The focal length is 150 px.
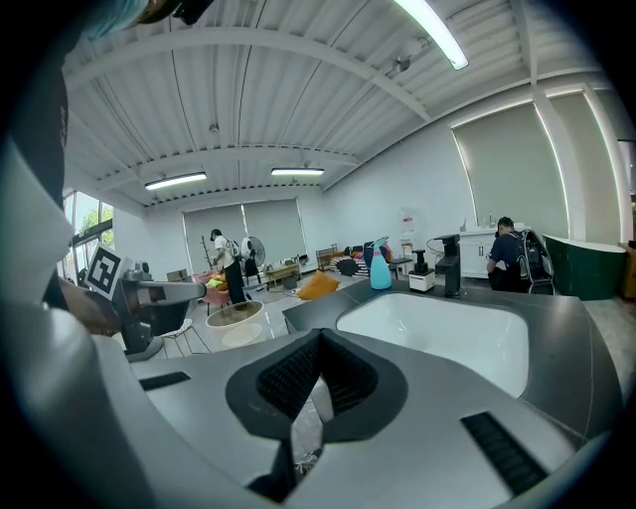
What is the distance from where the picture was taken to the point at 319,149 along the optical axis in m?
2.816

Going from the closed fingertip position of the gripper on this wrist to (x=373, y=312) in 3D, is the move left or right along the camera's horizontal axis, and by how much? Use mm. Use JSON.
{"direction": "right", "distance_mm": 187}

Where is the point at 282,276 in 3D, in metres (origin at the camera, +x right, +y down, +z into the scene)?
(-1.090, 0.609, 4.240)

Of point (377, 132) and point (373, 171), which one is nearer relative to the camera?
point (377, 132)

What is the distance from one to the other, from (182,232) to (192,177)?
7.329ft

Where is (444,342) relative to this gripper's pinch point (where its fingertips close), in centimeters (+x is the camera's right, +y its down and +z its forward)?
(35.1, 18.7, 20.2)

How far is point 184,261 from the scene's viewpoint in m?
3.430

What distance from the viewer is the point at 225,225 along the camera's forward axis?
3.927 metres

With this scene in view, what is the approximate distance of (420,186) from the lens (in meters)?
2.384

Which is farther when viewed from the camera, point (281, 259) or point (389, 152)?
point (281, 259)

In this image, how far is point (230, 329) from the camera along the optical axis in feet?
3.895

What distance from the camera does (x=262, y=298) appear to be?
3.048m

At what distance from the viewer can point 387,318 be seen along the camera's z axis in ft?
1.535

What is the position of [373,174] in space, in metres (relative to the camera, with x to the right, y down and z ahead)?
(1.278, -1.974, 3.256)

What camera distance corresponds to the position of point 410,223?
8.559 feet

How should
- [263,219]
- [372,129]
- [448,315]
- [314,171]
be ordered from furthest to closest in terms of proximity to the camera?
[263,219]
[314,171]
[372,129]
[448,315]

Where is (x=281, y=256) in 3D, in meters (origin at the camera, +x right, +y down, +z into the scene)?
(-1.230, 0.035, 4.679)

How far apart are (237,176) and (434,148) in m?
4.294

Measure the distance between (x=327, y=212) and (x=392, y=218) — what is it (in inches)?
100.21

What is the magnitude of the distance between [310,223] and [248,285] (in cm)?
274.4

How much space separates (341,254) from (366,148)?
309.5 centimetres

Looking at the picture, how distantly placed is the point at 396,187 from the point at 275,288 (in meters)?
3.678

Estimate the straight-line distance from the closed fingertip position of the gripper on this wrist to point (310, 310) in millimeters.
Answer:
439

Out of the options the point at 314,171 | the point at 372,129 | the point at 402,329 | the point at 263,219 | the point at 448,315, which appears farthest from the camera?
the point at 263,219

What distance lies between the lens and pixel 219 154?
204.6 cm

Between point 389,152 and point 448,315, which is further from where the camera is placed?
point 389,152

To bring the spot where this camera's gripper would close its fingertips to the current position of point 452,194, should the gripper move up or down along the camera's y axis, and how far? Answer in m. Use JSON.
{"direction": "up", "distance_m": 1.092}
